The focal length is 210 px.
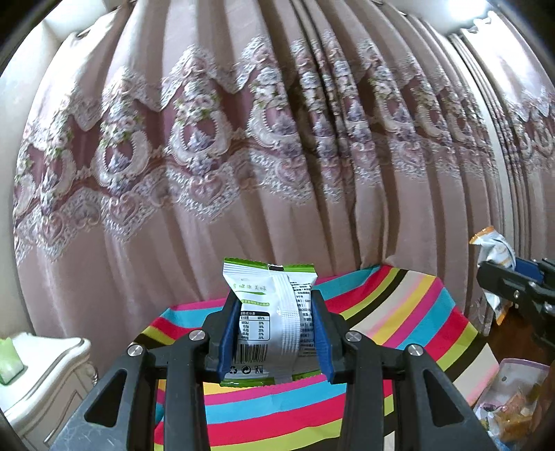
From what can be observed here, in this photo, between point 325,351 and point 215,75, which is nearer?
point 325,351

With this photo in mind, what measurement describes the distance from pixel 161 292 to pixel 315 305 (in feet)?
2.228

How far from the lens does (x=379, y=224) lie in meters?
0.674

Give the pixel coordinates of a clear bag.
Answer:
[513,402]

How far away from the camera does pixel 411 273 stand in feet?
1.935

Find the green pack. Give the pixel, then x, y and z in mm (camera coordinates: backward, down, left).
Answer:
(267,305), at (-104, 34, 3)

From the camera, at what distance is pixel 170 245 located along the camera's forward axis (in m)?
0.635

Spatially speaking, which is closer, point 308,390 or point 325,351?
point 325,351

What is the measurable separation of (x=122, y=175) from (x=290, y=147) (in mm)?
527

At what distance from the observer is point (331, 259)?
72.8 cm

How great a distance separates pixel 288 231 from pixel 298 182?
0.155m

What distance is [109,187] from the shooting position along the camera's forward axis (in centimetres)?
51.4

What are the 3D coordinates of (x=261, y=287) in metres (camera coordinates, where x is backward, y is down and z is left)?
(-0.114, 0.027, 0.007)

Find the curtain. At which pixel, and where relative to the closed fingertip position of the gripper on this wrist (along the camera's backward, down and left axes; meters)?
(278, 156), offset (-0.481, -0.280, -0.011)

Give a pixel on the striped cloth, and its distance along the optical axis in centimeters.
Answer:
(399, 312), 53.0 centimeters

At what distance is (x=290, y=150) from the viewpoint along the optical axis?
1.967ft

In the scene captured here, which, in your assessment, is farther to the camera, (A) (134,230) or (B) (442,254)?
(B) (442,254)

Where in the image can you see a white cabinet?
(38, 378)

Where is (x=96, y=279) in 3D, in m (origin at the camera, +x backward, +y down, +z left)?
(-0.499, 0.131, 0.568)

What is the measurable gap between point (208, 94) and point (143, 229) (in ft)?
1.547

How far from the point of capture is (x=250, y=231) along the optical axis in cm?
66.4

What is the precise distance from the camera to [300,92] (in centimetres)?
62.2
